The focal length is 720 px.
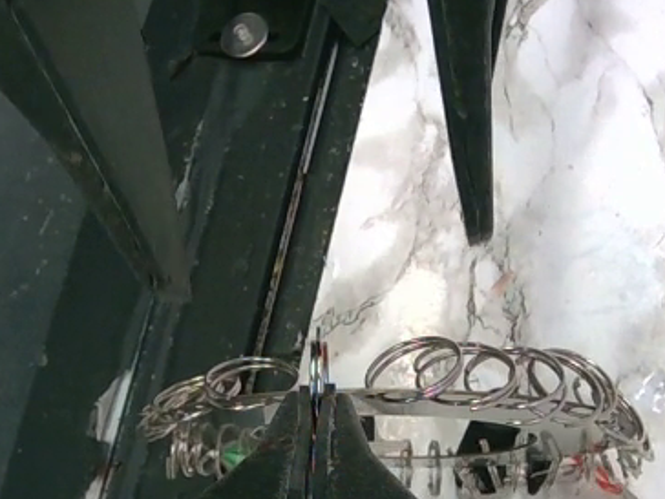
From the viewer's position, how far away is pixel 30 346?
1.335 ft

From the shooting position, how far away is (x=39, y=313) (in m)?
0.414

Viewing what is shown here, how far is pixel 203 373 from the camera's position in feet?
1.213

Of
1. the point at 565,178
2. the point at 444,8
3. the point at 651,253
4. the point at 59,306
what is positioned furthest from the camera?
the point at 59,306

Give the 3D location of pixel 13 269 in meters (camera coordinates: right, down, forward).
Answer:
(-0.190, 0.012, 0.432)

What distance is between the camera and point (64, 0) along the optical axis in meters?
0.126

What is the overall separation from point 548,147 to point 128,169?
26.3 centimetres

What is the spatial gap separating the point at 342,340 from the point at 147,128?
21.7 cm

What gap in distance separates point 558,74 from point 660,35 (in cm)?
5.1

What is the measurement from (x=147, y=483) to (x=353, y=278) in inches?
5.81

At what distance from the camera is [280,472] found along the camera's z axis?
9.8 centimetres

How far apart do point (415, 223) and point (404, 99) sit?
0.237 feet

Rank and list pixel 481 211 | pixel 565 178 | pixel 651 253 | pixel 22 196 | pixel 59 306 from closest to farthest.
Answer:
pixel 481 211 < pixel 651 253 < pixel 565 178 < pixel 59 306 < pixel 22 196

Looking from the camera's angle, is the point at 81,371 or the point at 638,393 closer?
the point at 638,393

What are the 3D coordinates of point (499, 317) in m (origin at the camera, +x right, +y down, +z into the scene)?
(0.078, 0.032, 0.331)

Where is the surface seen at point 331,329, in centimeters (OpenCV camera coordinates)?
(0.0, 4.0, 35.5)

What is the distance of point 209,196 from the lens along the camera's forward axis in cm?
40.6

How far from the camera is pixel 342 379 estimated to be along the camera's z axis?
1.130 feet

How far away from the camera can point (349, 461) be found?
103 mm

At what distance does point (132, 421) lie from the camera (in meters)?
0.370

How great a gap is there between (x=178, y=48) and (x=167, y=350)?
0.622 feet

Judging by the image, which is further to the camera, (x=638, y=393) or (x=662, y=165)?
(x=662, y=165)

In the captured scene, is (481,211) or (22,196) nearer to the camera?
(481,211)
